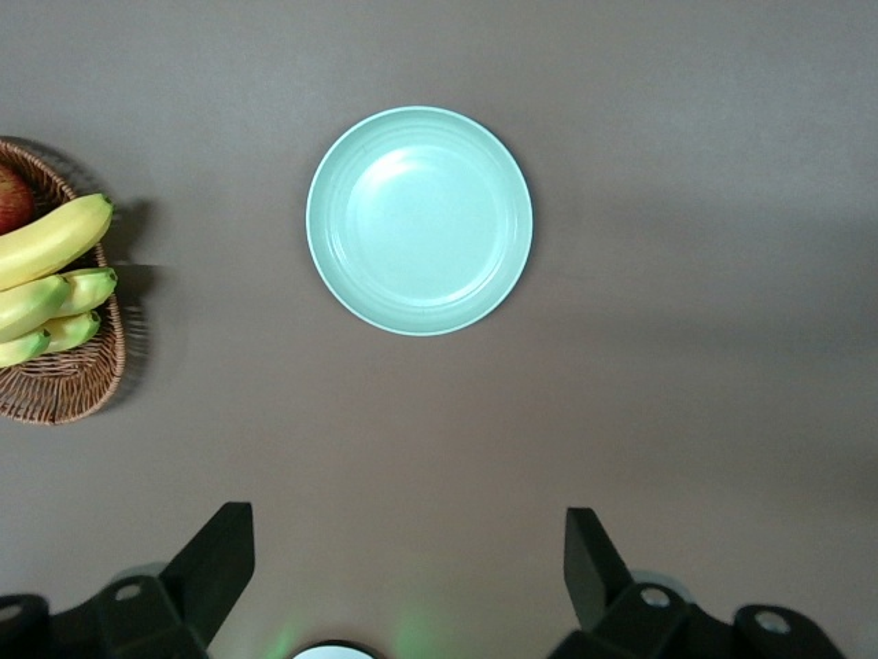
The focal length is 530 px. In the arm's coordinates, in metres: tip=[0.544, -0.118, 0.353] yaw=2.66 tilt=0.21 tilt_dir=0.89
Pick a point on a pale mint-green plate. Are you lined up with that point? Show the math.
Pale mint-green plate: at (419, 223)
Spot straight below the gripper: (446, 292)
Gap right in the image: about -0.024 m
Gap up in the image: about 0.065 m
Image right, in the arm's axes = (cos(yaw), sin(yaw)) = (cos(2.66), sin(2.66)) = (-0.886, 0.463)
Image up, in the arm's axes = (-sin(yaw), cos(yaw)) = (-0.463, -0.886)
Move = gap right * image right + gap up * image up = -0.024 * (-0.886, 0.463) + 0.065 * (-0.463, -0.886) = (-0.009, -0.069) m
Goal = tip + move = (0.544, -0.118) + (-0.009, -0.069) = (0.535, -0.187) m
Distance to move = sqrt((-0.009)^2 + (-0.069)^2) = 0.070 m
Lined up (within 0.02 m)? 0.070 >= 0.02, so no
